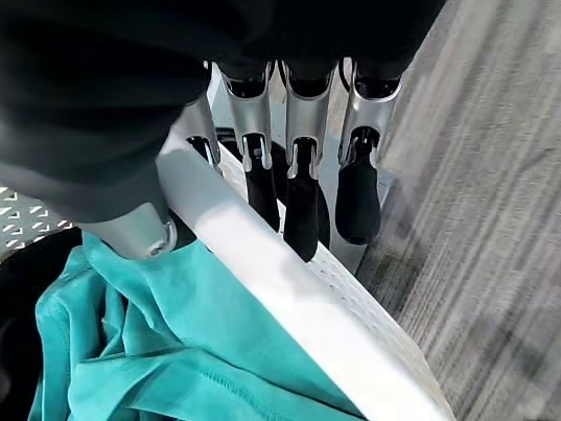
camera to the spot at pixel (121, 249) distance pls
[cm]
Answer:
8.7cm
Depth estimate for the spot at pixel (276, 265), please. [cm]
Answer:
9.9cm
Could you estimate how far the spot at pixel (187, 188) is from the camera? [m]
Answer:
0.103m
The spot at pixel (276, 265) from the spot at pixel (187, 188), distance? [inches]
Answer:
1.4in
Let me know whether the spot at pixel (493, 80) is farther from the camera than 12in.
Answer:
Yes
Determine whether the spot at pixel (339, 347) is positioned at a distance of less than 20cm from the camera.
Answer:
Yes
